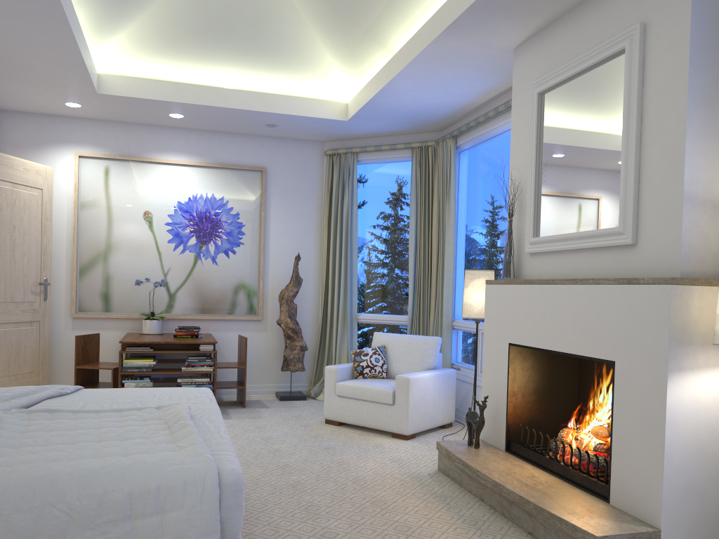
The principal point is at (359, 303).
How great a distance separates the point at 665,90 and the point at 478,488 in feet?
6.66

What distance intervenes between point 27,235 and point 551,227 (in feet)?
13.5

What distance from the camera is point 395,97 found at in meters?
4.67

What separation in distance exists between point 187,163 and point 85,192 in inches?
36.4

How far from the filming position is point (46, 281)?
5.27m

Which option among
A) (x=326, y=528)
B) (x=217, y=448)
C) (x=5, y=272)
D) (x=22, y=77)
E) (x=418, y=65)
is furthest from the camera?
(x=5, y=272)

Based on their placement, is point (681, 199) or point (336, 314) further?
point (336, 314)

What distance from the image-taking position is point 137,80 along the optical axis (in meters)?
4.85

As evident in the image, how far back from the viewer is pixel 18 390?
2759mm

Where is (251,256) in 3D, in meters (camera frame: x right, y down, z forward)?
(-1.03, -0.44, 5.96)

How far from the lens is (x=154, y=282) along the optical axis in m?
5.71

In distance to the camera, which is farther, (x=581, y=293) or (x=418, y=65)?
(x=418, y=65)

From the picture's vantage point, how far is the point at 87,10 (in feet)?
13.2

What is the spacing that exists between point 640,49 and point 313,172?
3.85 metres

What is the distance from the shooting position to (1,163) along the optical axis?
4767 millimetres

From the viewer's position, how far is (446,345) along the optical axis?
5299 mm

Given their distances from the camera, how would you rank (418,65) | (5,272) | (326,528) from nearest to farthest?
(326,528) → (418,65) → (5,272)

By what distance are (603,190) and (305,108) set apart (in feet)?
10.0

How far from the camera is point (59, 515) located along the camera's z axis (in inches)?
65.6

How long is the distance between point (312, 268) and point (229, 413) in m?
1.73

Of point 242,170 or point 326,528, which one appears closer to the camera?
point 326,528

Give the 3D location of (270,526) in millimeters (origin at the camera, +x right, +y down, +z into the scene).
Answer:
(-391, 983, 2739)

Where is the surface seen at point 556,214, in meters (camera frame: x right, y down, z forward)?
(1.02, -0.46, 3.21)
